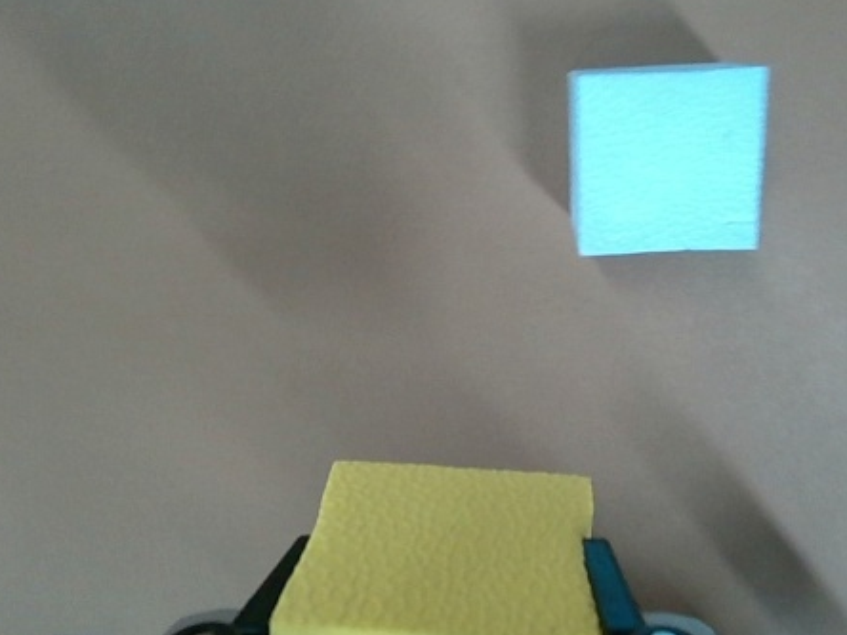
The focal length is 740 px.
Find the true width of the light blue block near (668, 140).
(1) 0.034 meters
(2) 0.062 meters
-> 2
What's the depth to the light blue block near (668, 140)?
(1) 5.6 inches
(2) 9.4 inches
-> 2
